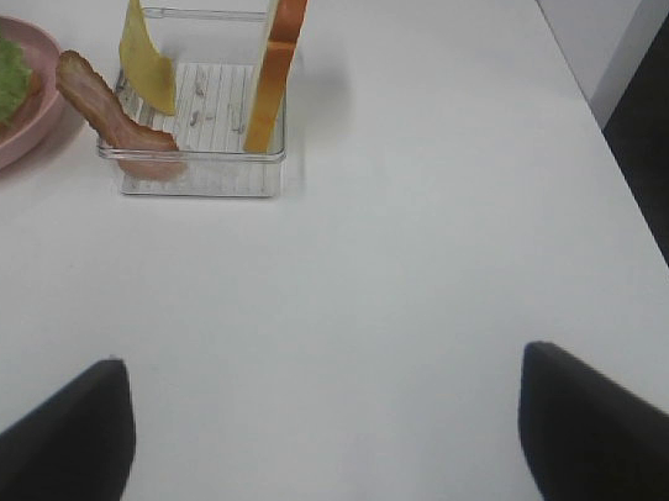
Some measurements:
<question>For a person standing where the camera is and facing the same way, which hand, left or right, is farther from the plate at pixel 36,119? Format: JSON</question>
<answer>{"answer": "right"}</answer>
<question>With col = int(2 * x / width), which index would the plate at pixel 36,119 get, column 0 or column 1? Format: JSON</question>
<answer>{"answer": "column 0"}</answer>
